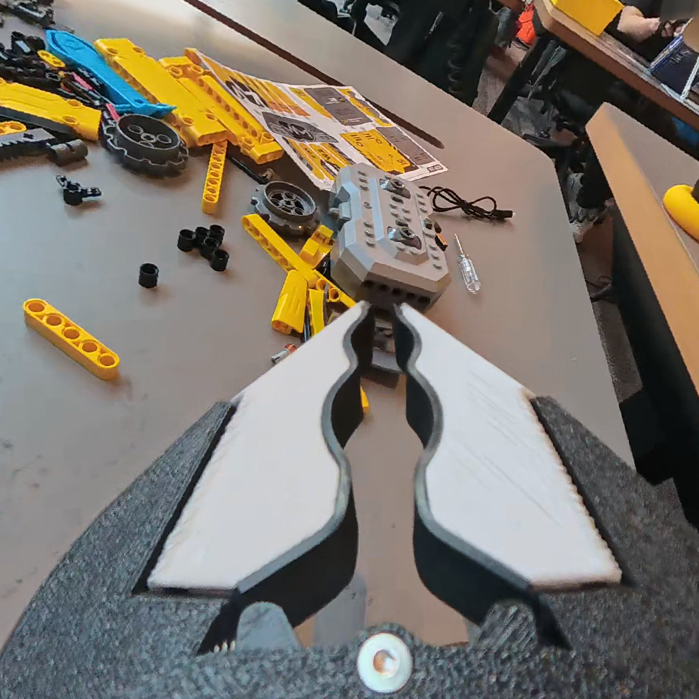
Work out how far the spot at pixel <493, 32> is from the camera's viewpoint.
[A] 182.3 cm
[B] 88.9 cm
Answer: A
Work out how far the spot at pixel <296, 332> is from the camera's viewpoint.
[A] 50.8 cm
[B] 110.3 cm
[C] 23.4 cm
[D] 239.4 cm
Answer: C
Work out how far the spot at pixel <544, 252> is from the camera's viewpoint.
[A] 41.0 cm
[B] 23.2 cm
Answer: A
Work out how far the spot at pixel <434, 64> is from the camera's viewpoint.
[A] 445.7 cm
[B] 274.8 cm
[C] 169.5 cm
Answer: C
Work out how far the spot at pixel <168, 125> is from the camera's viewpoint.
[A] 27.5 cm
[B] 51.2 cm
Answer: A
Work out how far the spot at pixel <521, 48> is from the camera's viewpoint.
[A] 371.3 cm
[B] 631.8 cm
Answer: A
